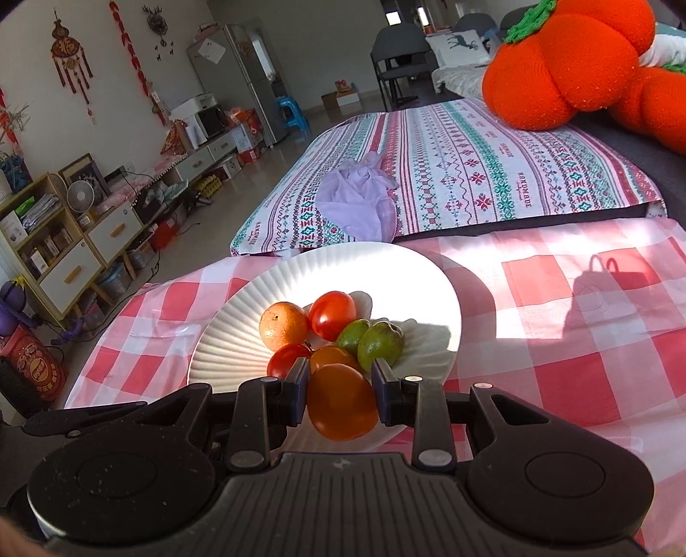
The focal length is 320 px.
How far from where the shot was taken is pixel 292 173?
1.636 ft

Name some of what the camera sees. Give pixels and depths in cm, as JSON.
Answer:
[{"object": "orange fruit", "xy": [341, 399], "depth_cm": 12.1}, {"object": "white ribbed plate", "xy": [239, 324], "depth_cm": 27.9}, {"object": "mandarin", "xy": [282, 324], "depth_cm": 24.1}, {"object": "checked table", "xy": [558, 324], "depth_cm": 20.2}]

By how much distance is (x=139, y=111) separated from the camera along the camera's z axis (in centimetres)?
181.3

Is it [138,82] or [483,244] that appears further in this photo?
[138,82]

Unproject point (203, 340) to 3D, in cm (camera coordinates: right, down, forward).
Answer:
(-12.0, 4.2, 26.1)

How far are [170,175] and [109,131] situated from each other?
60.4 centimetres

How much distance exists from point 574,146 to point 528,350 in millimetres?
273

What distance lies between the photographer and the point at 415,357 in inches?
7.82

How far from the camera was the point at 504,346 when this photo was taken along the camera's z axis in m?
0.21

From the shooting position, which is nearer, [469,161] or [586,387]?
[586,387]

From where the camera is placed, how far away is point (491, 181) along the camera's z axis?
0.29 meters

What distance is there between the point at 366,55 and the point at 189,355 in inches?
187.12

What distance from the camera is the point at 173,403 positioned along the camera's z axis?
7.8 cm

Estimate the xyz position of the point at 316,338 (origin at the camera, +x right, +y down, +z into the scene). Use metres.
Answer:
(-0.019, 0.037, 0.253)

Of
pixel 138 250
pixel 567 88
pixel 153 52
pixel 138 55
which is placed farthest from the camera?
pixel 153 52

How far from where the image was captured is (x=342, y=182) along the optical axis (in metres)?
0.35

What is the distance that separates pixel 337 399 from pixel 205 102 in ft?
9.47

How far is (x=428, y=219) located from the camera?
1.010ft
